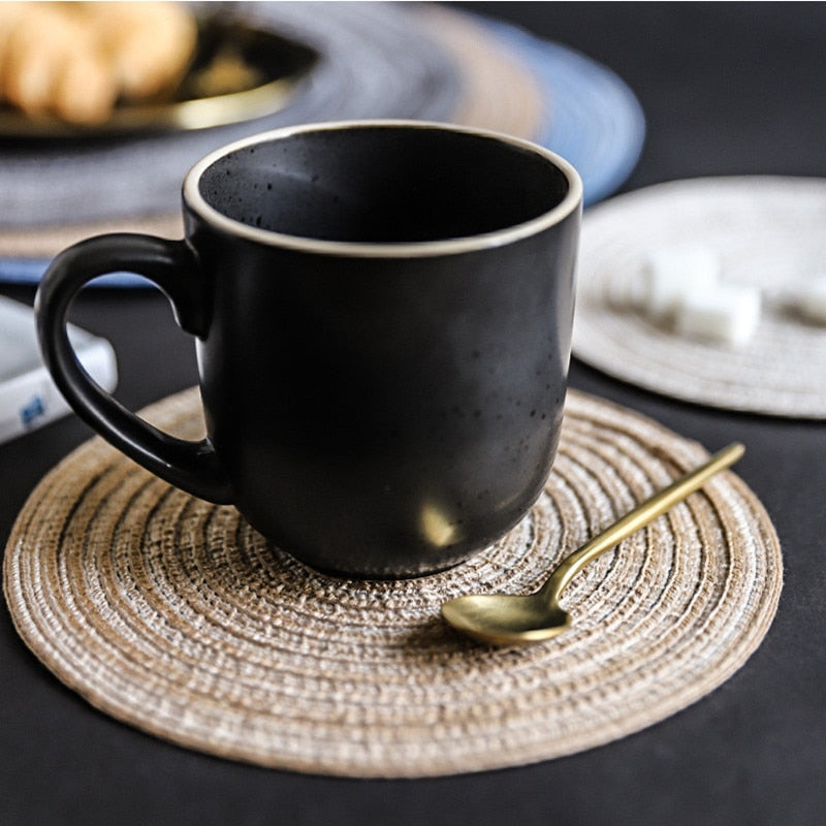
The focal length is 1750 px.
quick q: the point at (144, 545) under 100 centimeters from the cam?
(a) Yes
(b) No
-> (a) Yes
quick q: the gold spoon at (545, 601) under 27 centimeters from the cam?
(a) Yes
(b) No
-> (b) No
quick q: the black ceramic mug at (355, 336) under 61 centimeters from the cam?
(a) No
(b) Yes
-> (b) Yes
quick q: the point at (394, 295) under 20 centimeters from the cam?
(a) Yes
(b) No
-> (b) No
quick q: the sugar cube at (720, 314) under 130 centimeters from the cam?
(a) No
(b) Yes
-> (b) Yes
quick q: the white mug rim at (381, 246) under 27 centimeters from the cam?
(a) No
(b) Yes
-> (a) No
